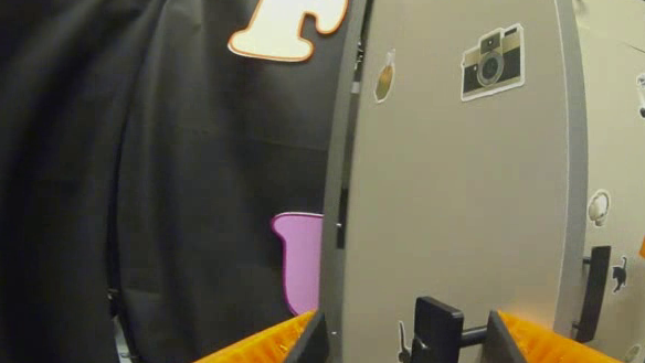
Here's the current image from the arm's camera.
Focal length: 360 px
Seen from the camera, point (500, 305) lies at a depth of 13.7 centimeters.
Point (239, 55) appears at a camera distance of 65.6 centimeters.
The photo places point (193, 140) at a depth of 64.5 centimeters.
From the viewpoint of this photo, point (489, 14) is 15.9 centimeters away.
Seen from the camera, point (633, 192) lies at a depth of 32.5 centimeters.
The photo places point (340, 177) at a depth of 34.2 centimeters.
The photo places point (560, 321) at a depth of 10.5 centimeters.
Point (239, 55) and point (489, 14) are 58.9 centimeters apart.
